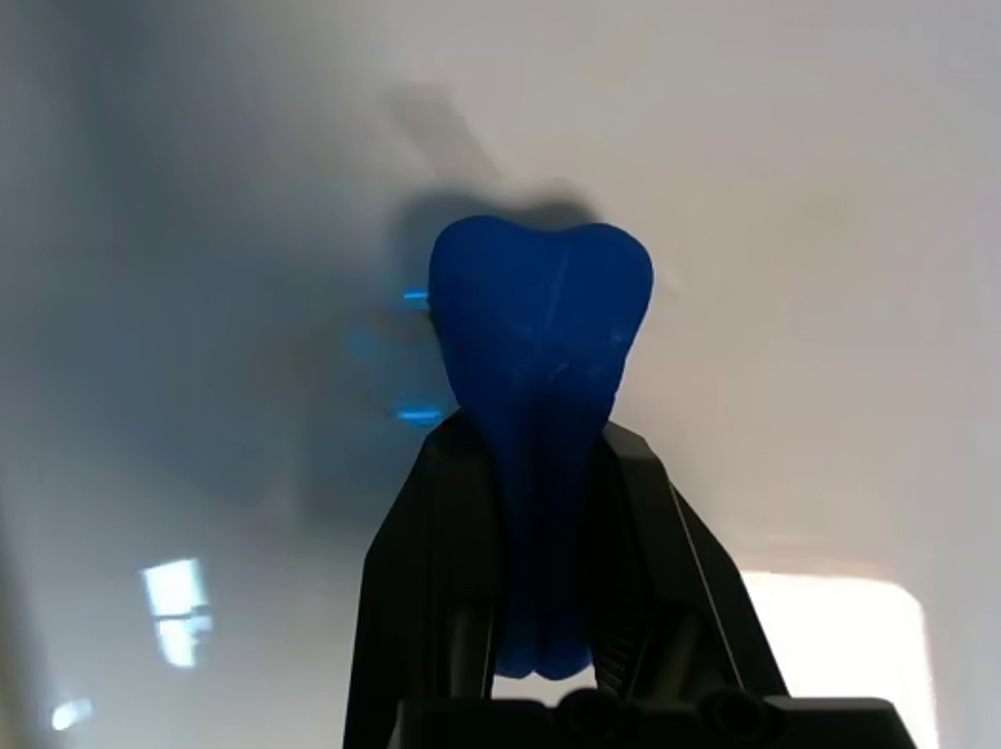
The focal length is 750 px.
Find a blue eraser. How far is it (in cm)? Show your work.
Pixel: (536, 309)
Edge pixels: (512, 675), (543, 232)
Size in pixels = sqrt((543 - 512)^2 + (675 - 232)^2) = 444 px
Real size: about 7.2 cm
Distance from the camera = focal length * real size / size in pixels = 750 * 7.2 / 444 = 12.2 cm
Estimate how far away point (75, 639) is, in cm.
15.0
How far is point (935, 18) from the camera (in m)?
0.144
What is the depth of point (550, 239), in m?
0.121
